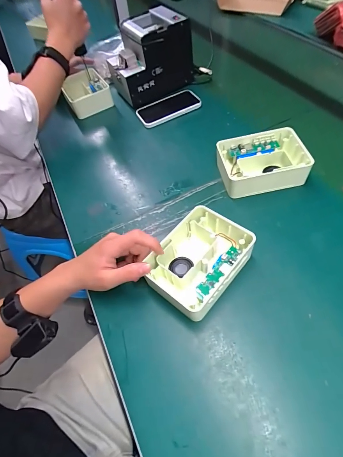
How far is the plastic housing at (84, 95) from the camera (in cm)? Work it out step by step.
Edge pixels: (79, 71), (97, 113)
True size ≈ 12.1 cm
Size in pixels = √((97 − 79)² + (113 − 71)²) = 46 px
Focal length ≈ 270 px
Distance = focal length × true size ÷ size in pixels = 270 × 12.1 ÷ 46 = 71.0 cm
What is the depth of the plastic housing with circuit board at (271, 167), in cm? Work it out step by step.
Edge pixels: (219, 172), (310, 153)
True size ≈ 16.9 cm
Size in pixels = √((310 − 219)² + (172 − 153)²) = 93 px
Distance = focal length × true size ÷ size in pixels = 270 × 16.9 ÷ 93 = 49.1 cm
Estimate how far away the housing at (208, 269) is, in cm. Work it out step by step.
Edge pixels: (230, 219), (167, 300)
True size ≈ 15.0 cm
Size in pixels = √((230 − 167)² + (300 − 219)²) = 103 px
Distance = focal length × true size ÷ size in pixels = 270 × 15.0 ÷ 103 = 39.3 cm
